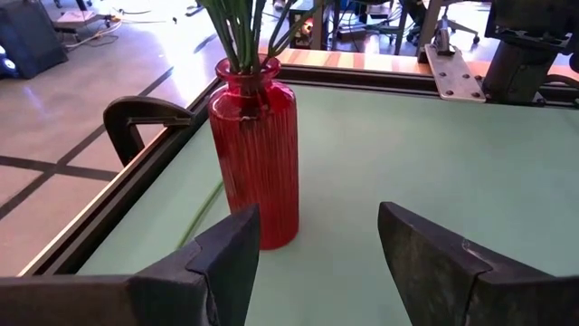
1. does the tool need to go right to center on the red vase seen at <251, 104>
nope
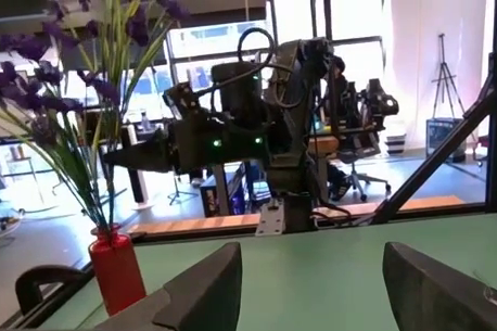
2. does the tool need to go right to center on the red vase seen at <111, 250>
nope
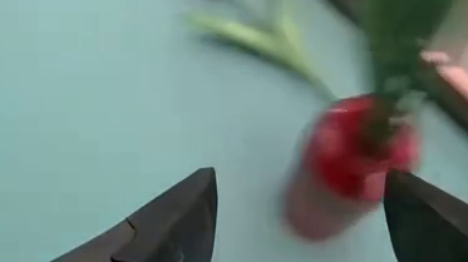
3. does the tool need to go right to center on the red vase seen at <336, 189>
yep
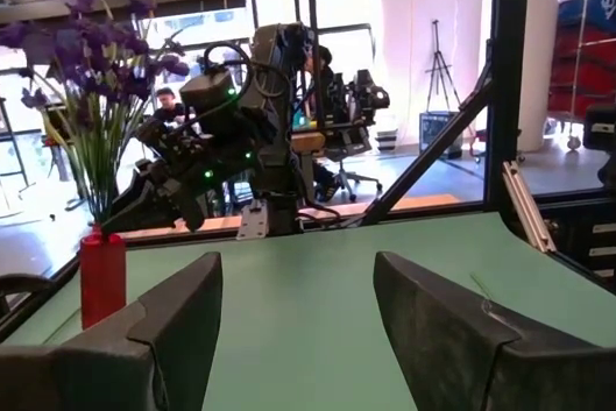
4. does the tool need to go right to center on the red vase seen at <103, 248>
nope
